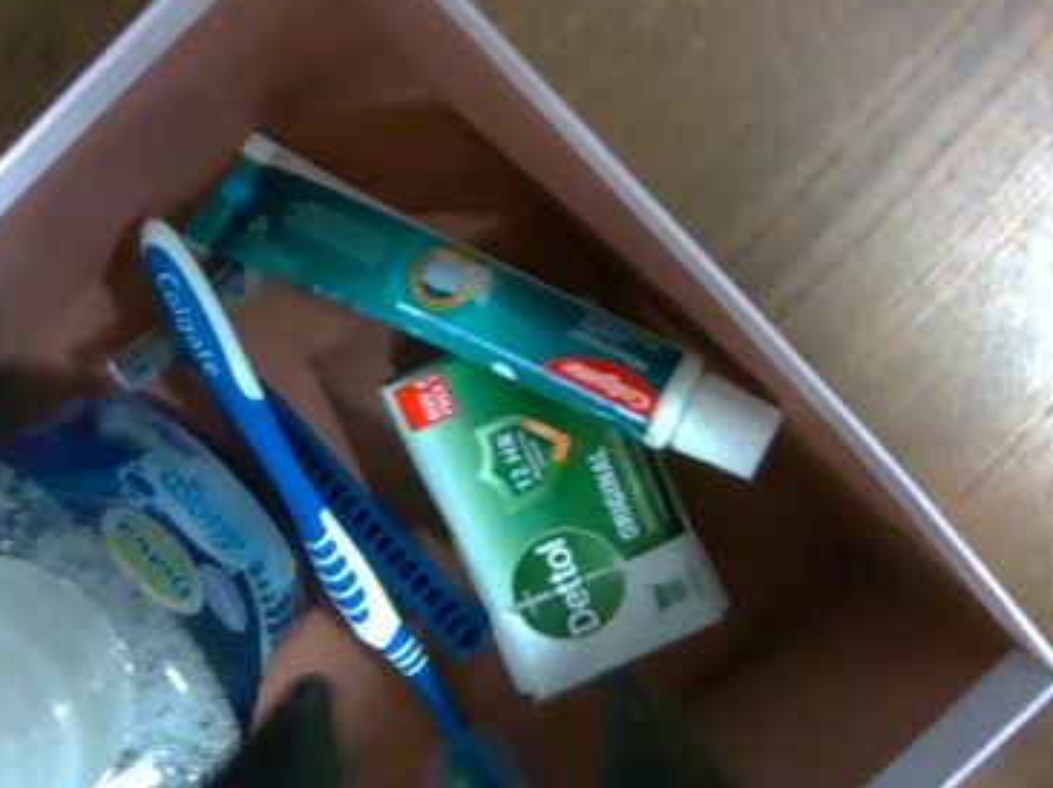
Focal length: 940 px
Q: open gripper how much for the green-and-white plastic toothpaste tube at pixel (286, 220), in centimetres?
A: Around 2.2 cm, I'd say.
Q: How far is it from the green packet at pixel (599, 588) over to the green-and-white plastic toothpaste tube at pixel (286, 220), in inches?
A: 4.5 in
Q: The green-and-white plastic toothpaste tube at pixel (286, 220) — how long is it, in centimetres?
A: Approximately 14.3 cm.
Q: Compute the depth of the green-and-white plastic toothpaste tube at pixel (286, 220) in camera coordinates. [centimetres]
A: About 22.3 cm.
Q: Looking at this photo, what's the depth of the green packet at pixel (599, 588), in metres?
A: Close to 0.224 m.
